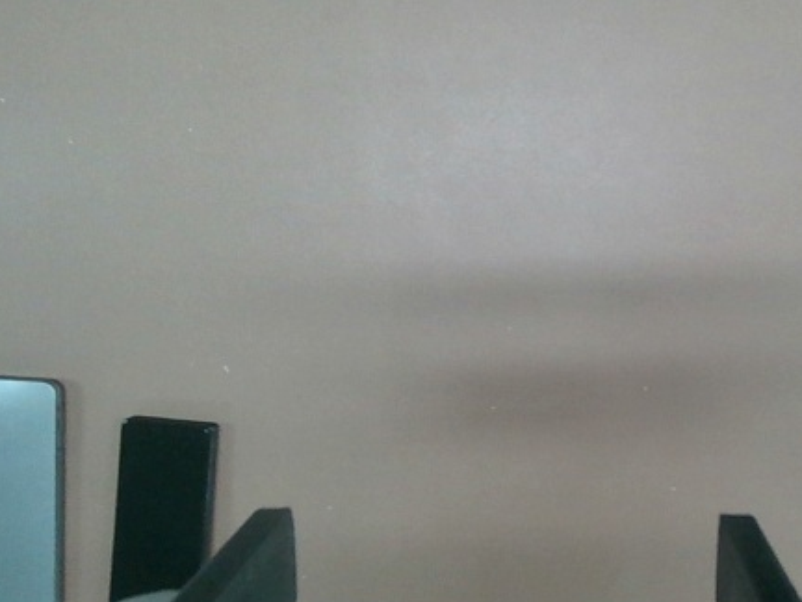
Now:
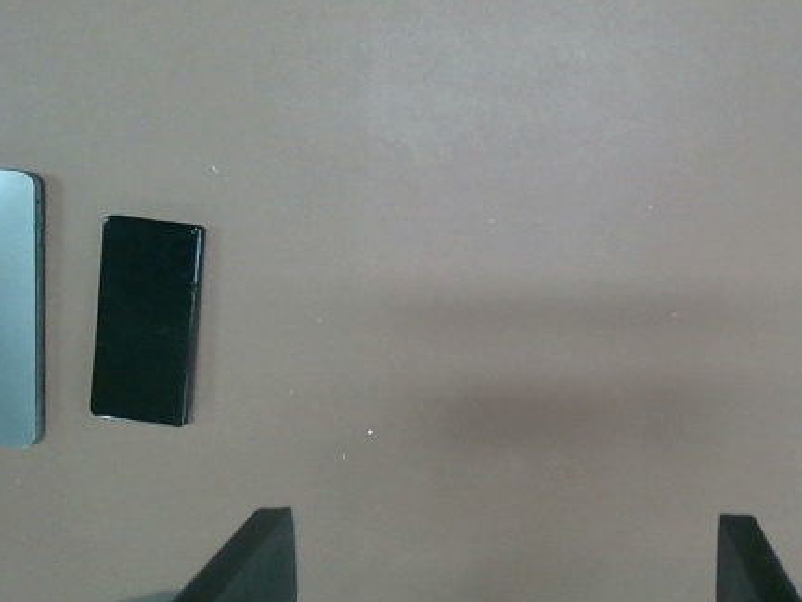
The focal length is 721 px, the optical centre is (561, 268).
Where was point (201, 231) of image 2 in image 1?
[215, 428]
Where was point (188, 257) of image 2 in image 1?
[203, 453]
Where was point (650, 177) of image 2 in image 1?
[643, 356]
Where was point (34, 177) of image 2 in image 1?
[54, 384]
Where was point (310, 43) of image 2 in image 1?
[315, 247]
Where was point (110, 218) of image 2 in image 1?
[128, 419]
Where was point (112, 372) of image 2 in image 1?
[131, 567]
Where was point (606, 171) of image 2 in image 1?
[600, 353]
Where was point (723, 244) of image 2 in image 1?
[715, 415]
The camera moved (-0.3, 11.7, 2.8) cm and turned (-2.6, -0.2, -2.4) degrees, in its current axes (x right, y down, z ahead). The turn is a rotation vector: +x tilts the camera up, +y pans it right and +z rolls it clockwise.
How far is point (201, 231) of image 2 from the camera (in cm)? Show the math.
Same point in image 1: (215, 428)
Lens distortion: small
With the camera's turn undone = (215, 428) rotated by (2.6, 0.2, 2.4) degrees = (215, 379)
Parallax in y = 379 - 231 = 148 px
Pixels from centre = 379 - 268 = 111 px
Depth = (focal length * move down - pixels from centre * move ahead) / parallax = (721 * 11.7 - 111 * 2.8) / 148 = (8435.7 - 310.8) / 148 = 8124.9 / 148 = 54.9 cm
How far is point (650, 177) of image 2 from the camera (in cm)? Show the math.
Same point in image 1: (643, 356)
Lens distortion: small
With the camera's turn undone = (643, 356) rotated by (2.6, 0.2, 2.4) degrees = (642, 326)
Parallax in y = 326 - 177 = 149 px
Pixels from centre = 326 - 268 = 58 px
Depth = (focal length * move down - pixels from centre * move ahead) / parallax = (721 * 11.7 - 58 * 2.8) / 149 = (8435.7 - 162.4) / 149 = 8273.3 / 149 = 55.5 cm
